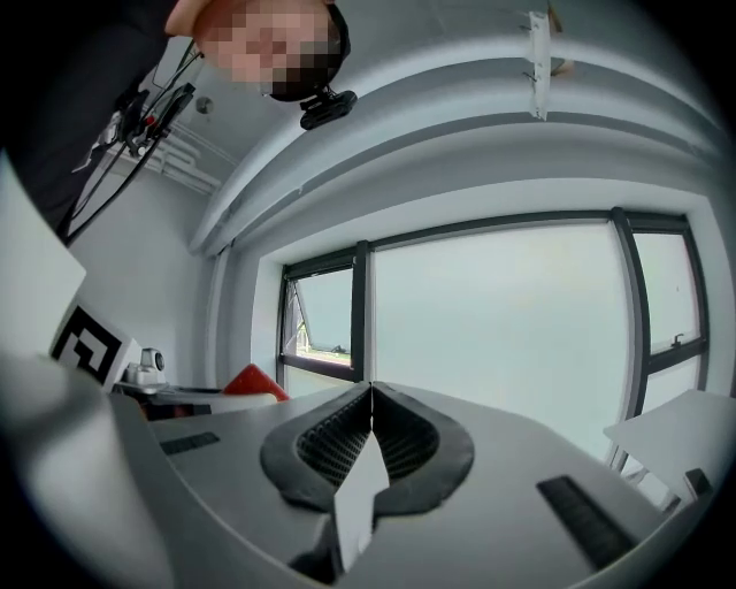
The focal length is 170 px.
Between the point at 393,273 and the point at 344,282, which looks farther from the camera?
the point at 344,282

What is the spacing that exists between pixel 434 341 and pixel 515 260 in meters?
0.631

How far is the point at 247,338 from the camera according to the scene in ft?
4.288

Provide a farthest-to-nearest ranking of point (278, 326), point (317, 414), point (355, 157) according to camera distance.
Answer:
point (278, 326)
point (355, 157)
point (317, 414)

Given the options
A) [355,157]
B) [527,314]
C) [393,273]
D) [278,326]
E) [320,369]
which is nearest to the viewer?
[527,314]

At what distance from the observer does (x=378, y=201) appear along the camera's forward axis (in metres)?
0.823

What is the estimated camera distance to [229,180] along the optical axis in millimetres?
791

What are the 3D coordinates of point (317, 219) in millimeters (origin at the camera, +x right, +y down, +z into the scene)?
(-340, -491, 1044)

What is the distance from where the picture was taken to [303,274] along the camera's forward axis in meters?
1.463

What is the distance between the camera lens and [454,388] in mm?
824

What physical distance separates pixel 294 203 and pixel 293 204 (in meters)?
0.018

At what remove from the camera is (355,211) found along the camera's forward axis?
2.927 ft

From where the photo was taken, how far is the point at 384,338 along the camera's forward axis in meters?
1.070

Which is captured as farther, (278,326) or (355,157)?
(278,326)

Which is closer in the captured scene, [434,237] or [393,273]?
[434,237]

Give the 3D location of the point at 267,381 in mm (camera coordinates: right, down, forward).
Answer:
(-97, 81, 139)

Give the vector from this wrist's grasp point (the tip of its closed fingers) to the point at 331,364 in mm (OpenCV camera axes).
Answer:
(-267, 433, 1057)

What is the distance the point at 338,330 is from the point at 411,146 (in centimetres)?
137.3

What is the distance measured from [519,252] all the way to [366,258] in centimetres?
91.3

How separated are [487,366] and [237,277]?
7.566ft

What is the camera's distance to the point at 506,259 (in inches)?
31.07

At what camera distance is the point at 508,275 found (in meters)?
0.774

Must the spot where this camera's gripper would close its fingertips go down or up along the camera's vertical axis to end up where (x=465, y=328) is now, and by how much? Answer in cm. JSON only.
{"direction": "down", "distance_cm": 12.4}

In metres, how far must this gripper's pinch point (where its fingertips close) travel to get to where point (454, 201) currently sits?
0.875

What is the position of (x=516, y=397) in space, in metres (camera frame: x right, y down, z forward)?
(0.748, 0.523, 0.656)

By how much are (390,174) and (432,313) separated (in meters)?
0.798

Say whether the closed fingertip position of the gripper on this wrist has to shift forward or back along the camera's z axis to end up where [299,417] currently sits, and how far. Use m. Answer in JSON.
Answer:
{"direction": "back", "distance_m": 0.044}
